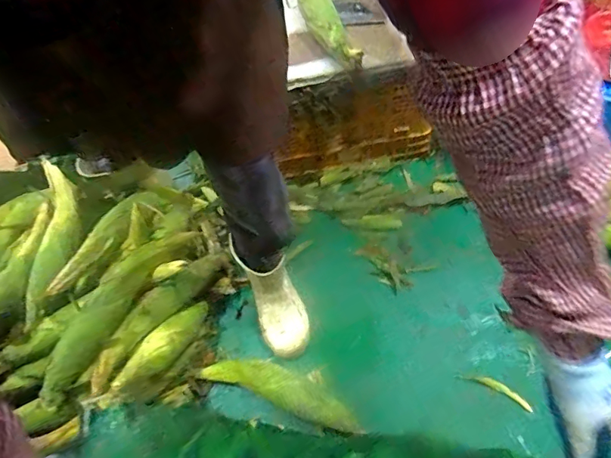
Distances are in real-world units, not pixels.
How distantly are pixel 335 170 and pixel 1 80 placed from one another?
0.82 meters

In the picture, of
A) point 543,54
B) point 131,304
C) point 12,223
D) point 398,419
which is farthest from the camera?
point 12,223

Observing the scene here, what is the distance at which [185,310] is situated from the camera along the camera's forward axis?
1043mm

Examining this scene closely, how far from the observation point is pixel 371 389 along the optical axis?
113.5cm

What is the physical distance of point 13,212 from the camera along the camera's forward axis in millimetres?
1189

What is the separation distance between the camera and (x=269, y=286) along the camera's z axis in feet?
3.24

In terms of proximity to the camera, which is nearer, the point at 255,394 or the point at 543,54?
the point at 543,54

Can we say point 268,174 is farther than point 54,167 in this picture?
No

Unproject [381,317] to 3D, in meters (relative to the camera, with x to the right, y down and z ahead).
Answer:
(0.204, 0.233, 1.184)

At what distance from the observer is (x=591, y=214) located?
288 millimetres

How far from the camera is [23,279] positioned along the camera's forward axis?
1006 mm

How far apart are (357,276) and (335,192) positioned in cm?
24.3

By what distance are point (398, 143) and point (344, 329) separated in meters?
0.53

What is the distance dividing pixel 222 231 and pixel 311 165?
30.6 centimetres

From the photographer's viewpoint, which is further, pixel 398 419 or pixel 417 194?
pixel 417 194

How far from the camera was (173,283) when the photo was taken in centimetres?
100.0

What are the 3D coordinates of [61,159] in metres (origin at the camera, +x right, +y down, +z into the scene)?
(-0.540, -0.154, 1.079)

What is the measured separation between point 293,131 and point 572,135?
1041mm

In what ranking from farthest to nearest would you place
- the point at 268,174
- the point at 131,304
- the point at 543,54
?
the point at 131,304
the point at 268,174
the point at 543,54

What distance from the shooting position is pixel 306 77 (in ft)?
3.44

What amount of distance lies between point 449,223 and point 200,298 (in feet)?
2.16

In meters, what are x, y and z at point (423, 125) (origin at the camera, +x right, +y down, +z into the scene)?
(0.308, -0.269, 1.167)

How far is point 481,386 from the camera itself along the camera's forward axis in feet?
3.21
